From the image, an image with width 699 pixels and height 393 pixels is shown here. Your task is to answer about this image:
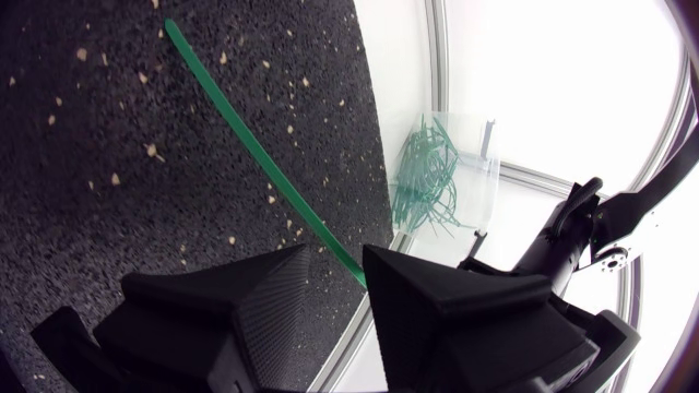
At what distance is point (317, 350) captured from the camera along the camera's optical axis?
1.037 feet

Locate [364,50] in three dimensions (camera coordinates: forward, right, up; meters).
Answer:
(0.219, 0.025, 0.132)

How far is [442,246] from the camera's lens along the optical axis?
1.400ft

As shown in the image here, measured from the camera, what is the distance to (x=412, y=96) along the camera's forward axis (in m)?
0.435

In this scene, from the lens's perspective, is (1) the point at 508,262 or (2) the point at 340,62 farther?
(1) the point at 508,262

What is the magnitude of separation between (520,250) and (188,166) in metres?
0.707

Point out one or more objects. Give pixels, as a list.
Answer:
- strap [251, 147]

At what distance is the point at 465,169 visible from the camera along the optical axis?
0.356 meters

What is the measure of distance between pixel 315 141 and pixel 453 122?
0.369 m

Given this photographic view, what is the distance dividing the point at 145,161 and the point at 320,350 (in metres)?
0.366

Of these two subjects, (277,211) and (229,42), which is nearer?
(229,42)

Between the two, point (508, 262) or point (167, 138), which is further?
point (508, 262)

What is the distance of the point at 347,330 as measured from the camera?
1.523 feet

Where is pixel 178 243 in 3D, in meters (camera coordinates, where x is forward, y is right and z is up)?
(0.108, -0.084, -0.031)

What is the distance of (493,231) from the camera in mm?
568

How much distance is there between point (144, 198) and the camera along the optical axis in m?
0.088

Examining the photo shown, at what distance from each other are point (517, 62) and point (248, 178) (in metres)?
0.610

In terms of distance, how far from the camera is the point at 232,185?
13.3 cm
